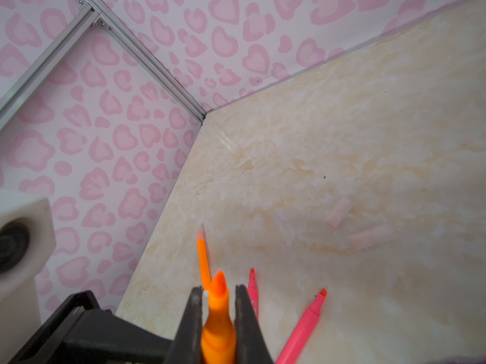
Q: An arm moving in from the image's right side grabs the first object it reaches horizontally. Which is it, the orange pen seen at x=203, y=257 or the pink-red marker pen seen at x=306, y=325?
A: the pink-red marker pen
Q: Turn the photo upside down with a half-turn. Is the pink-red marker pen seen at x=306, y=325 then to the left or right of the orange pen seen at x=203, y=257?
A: left
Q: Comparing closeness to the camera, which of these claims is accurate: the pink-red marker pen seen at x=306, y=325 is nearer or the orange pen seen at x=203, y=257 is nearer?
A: the pink-red marker pen is nearer
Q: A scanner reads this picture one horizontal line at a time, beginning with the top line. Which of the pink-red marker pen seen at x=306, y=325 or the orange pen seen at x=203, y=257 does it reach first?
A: the orange pen
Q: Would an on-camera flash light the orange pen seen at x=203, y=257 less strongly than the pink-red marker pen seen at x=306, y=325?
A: yes
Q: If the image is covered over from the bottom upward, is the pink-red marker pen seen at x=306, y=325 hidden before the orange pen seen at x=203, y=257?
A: yes
